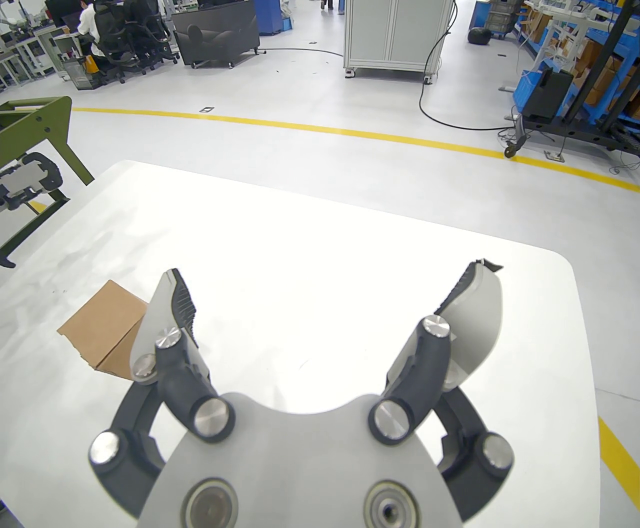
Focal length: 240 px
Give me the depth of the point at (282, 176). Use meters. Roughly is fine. Maybe 1.61 m.
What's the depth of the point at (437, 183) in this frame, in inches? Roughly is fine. About 56 in from the camera.
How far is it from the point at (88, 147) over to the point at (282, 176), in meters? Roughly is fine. approx 2.06 m
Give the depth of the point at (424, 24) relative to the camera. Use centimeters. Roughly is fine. About 207 cm from the camera.
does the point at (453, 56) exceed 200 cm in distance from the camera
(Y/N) Y
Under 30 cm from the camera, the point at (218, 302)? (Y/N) N
